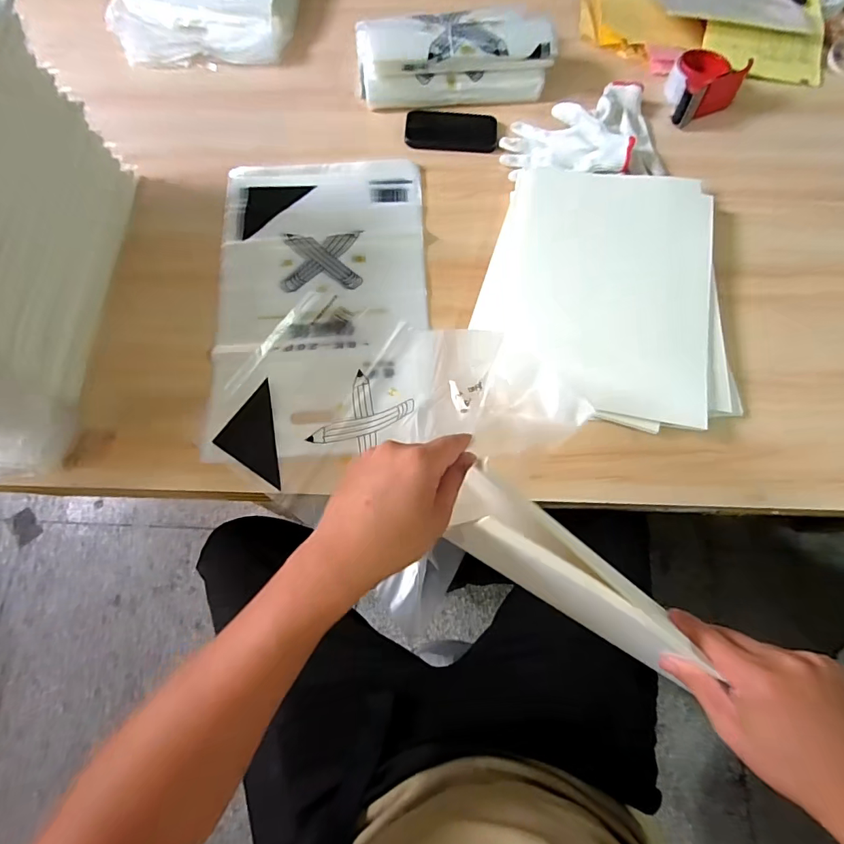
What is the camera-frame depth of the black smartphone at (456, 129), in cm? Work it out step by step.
Opposite edges: (404, 129), (497, 135)
Actual span across the line of sight ≈ 15.2 cm
Span in pixels = √((497 - 404)² + (135 - 129)²) = 93 px
Focal length ≈ 460 px
Distance = focal length × actual span / span in pixels = 460 × 15.2 / 93 = 75.2 cm
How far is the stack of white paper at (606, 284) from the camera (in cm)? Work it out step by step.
Opposite edges: (471, 313), (720, 313)
Actual span across the line of sight ≈ 35.0 cm
Span in pixels = 720 - 471 = 249 px
Distance = focal length × actual span / span in pixels = 460 × 35.0 / 249 = 64.7 cm
